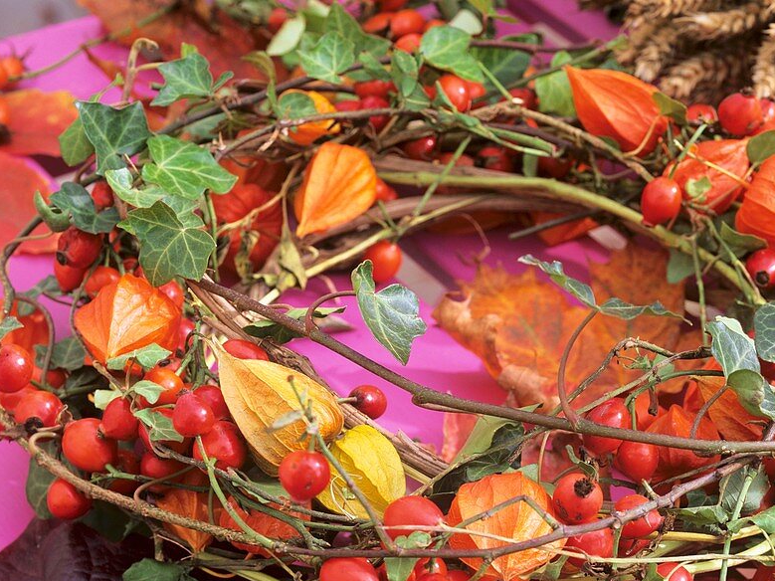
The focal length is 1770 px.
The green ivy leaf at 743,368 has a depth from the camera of 74 cm.
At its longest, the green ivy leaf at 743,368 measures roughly 5 cm.
